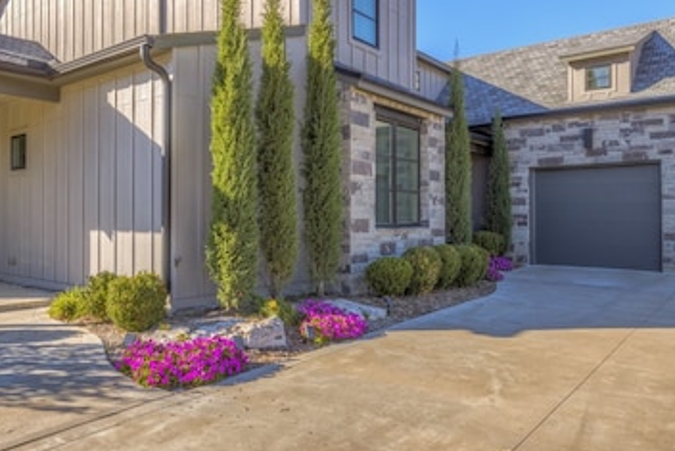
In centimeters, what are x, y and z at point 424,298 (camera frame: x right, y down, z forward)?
(128, 109, 851)

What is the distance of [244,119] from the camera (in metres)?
6.36

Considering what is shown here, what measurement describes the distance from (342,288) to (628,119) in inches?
336

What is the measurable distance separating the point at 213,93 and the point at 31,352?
11.4 feet

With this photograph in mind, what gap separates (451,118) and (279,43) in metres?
5.59

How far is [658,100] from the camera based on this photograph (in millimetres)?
12325

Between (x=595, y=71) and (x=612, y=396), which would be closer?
(x=612, y=396)

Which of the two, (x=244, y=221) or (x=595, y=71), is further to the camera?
(x=595, y=71)

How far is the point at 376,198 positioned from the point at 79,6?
22.9 ft

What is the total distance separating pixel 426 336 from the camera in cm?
622

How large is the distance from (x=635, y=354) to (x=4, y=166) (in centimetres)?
973

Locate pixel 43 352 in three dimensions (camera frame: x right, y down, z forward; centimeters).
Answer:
(-275, 118, 487)

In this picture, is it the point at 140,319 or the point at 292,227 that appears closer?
the point at 140,319

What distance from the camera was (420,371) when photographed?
4.89 metres

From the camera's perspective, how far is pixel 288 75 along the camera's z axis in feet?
22.8

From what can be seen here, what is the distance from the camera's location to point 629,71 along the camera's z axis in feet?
43.5

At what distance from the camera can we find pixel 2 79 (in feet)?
24.2

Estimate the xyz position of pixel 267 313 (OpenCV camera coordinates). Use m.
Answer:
(-0.82, 1.00, 6.23)

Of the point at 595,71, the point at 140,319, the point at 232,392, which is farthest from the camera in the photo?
the point at 595,71

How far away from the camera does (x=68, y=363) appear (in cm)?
458

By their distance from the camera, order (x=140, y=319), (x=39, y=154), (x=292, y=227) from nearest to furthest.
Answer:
(x=140, y=319), (x=292, y=227), (x=39, y=154)

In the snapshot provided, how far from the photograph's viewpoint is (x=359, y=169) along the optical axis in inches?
328

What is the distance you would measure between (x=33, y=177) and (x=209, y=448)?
7088 millimetres
